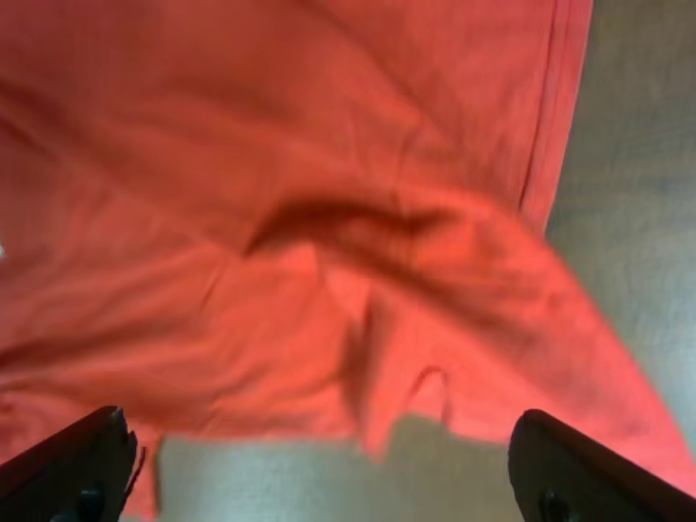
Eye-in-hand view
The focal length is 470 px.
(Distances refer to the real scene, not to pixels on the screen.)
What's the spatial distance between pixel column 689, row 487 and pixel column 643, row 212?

About 0.146 m apart.

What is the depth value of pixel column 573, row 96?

It's roughly 0.218 m from the lens.

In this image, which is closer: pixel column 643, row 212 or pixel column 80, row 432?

Looks like pixel column 80, row 432.

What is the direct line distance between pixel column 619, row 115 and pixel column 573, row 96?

Roughly 0.021 m in a straight line.

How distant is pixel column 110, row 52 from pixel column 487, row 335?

Around 0.283 m.

